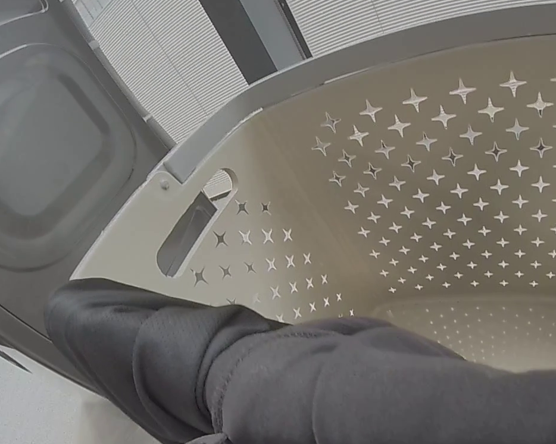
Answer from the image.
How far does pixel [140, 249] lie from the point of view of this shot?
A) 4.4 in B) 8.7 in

B

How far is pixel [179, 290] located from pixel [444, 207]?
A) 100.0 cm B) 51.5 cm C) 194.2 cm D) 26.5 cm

D

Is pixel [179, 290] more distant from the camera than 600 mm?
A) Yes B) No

B

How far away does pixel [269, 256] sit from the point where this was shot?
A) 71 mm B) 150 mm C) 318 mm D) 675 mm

C

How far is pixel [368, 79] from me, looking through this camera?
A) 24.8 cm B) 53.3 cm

A

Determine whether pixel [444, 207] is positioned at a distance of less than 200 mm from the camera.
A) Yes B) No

B

